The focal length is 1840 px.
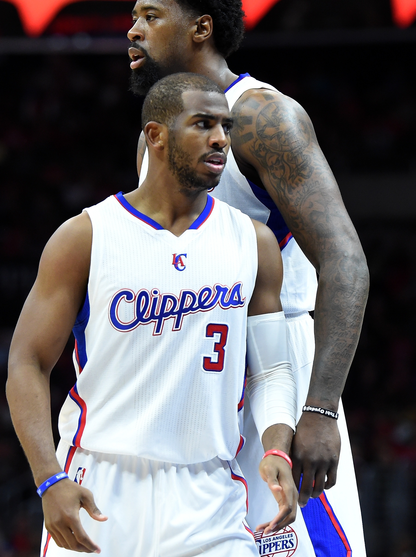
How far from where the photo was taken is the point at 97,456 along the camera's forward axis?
5.17 metres

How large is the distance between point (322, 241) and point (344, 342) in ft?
1.11

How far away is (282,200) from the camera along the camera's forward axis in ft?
18.6

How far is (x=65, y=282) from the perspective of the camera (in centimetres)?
508

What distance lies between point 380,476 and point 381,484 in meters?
0.09

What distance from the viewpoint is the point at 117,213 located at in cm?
534

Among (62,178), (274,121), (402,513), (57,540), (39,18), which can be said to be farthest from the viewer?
(62,178)

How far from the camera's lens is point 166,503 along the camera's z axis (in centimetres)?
505

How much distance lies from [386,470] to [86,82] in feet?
45.7

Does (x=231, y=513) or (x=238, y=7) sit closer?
(x=231, y=513)

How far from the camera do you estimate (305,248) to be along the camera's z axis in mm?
5612

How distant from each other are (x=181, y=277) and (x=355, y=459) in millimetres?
16421

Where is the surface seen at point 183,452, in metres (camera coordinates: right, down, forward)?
(-0.07, 0.48, 5.12)

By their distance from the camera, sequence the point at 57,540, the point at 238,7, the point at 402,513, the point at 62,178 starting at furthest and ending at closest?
the point at 62,178 → the point at 402,513 → the point at 238,7 → the point at 57,540

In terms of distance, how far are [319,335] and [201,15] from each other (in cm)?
173

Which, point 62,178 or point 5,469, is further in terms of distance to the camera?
point 62,178

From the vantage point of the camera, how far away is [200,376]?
514 centimetres

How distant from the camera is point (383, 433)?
2266 cm

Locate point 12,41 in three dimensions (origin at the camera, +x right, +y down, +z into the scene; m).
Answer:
(-3.05, -3.68, 28.59)

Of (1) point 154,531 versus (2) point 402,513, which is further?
(2) point 402,513

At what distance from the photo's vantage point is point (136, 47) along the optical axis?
6.46 meters

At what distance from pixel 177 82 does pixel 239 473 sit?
1167mm

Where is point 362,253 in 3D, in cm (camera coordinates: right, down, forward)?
(46, -7, 546)
